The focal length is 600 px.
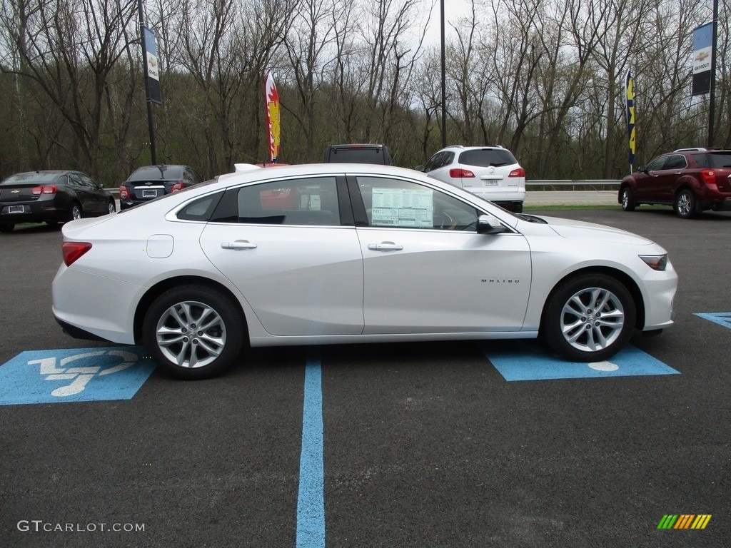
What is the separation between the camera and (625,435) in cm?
341

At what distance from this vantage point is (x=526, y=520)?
2623 mm

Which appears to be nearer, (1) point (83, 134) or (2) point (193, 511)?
(2) point (193, 511)

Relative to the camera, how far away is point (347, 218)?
4.46m

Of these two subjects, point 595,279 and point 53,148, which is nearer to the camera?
point 595,279

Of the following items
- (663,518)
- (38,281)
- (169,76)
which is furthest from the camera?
(169,76)

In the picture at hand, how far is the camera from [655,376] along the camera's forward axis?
4344 mm

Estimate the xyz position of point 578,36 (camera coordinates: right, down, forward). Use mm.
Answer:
(12572, -14046, 35375)

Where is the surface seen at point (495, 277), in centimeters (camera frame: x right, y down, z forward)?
(96, 3, 445)

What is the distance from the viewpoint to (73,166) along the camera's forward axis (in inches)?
1657

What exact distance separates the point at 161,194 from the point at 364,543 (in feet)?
40.7

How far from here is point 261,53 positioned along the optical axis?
33.0 meters

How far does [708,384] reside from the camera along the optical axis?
13.6ft

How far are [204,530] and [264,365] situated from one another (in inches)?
85.3

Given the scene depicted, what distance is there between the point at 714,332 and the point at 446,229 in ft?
9.17

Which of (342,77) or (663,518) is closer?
(663,518)

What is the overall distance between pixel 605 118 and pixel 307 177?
142 ft

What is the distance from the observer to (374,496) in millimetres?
2820

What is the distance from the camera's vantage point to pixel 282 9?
31.8 meters

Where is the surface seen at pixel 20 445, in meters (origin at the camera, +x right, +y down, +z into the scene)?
(-1.94, 0.96, 3.37)

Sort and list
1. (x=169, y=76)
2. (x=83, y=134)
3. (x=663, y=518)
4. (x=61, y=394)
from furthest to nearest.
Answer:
(x=169, y=76) > (x=83, y=134) > (x=61, y=394) > (x=663, y=518)

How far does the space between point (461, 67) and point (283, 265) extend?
3880cm

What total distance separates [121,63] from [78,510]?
35.8 metres
